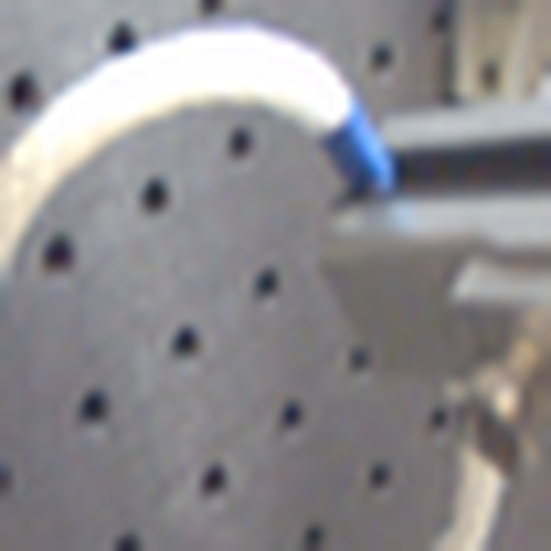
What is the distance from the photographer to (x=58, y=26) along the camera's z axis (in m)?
0.207

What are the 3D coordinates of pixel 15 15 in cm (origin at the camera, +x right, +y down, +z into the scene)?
(-4.8, -3.6, 20.1)

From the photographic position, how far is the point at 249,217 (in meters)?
0.244

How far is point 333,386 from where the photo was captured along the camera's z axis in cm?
26.5

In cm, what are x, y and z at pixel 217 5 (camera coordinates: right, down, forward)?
(-1.2, -4.4, 23.9)

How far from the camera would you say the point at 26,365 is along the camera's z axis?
0.206 metres

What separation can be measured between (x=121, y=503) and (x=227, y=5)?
0.082 meters

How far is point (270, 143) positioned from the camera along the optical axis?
24.7 cm

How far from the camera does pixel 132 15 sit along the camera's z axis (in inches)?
8.64

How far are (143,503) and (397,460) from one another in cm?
8.1

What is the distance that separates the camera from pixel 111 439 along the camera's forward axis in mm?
221

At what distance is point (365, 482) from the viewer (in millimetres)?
275

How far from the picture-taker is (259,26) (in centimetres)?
24.4

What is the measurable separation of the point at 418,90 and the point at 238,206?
65 mm

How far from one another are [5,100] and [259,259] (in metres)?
0.068

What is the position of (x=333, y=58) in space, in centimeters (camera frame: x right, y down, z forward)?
(1.4, -3.8, 26.0)
